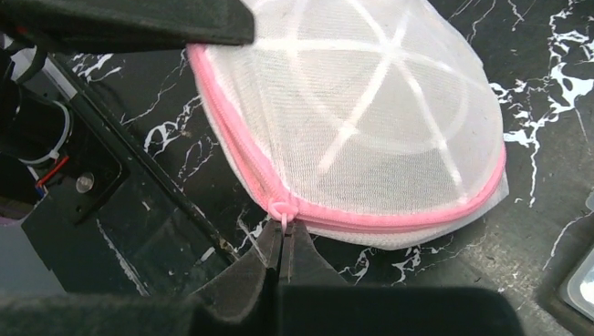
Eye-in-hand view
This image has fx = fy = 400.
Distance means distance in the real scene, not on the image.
The vector from the spot at (x=29, y=263) to the spot at (x=319, y=53) has a length of 35 cm.
The spot at (x=75, y=282) is at a depth of 33 cm.
The spot at (x=302, y=151) is at a depth of 15 cm.
Straight-line distance, the spot at (x=394, y=159) to the spot at (x=313, y=125): 3 cm.
